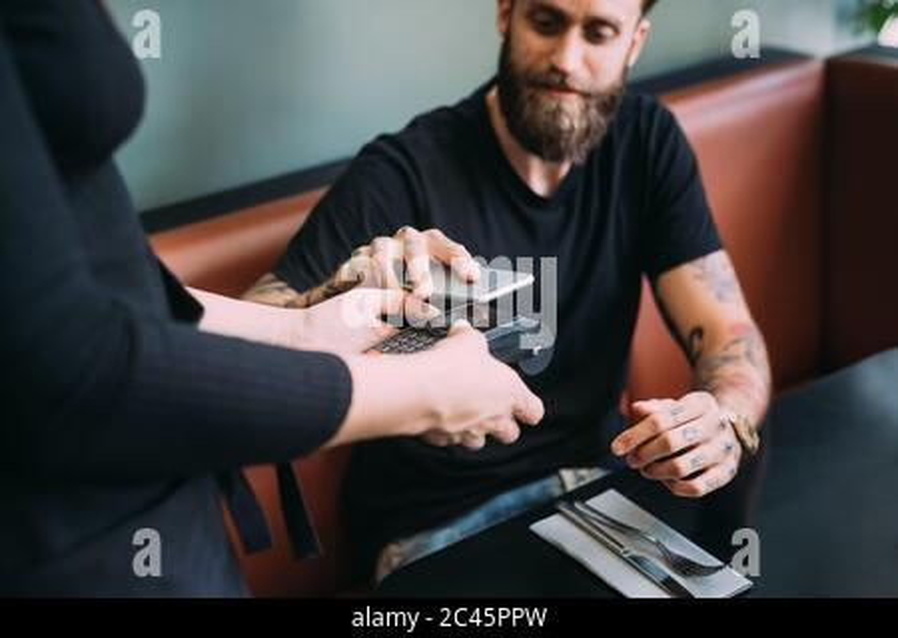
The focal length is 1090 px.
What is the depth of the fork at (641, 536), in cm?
86.8
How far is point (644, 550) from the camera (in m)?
0.881
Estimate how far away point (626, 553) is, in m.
0.869
